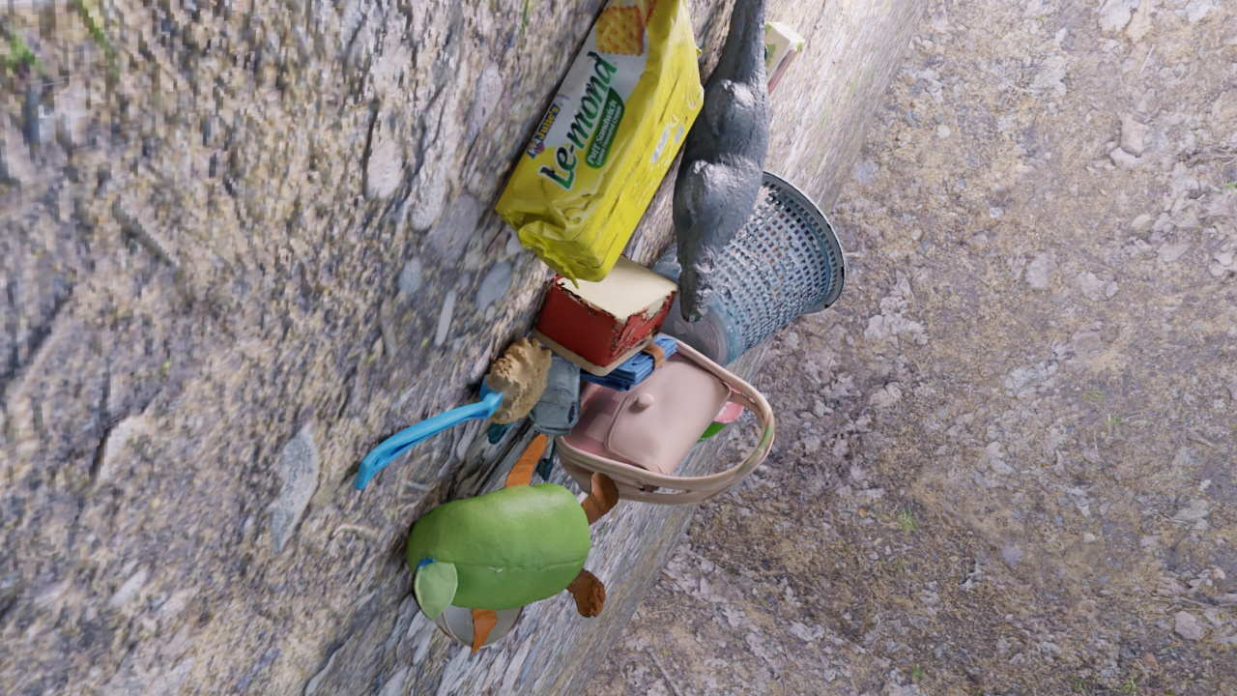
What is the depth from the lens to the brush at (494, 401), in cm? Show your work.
Edge pixels: (358, 490), (545, 348)
Real span across the view ≈ 19.4 cm
Apparent span = √((545 − 358)² + (490 − 348)²) = 235 px
Focal length ≈ 890 px
Distance from the camera = focal length × real span / apparent span = 890 × 19.4 / 235 = 73.5 cm
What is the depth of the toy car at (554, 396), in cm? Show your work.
Edge pixels: (573, 362), (545, 433)
Real span across the view ≈ 7.6 cm
Apparent span = √((573 − 545)² + (433 − 362)²) = 76 px
Distance from the camera = focal length × real span / apparent span = 890 × 7.6 / 76 = 89.0 cm
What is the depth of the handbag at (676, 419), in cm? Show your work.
Edge pixels: (558, 437), (775, 437)
Real span across the view ≈ 23.6 cm
Apparent span = 775 − 558 = 217 px
Distance from the camera = focal length × real span / apparent span = 890 × 23.6 / 217 = 96.8 cm
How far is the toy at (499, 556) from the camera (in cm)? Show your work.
Edge pixels: (422, 613), (613, 481)
Real span across the view ≈ 22.3 cm
Apparent span = √((613 − 422)² + (613 − 481)²) = 232 px
Distance from the camera = focal length × real span / apparent span = 890 × 22.3 / 232 = 85.5 cm
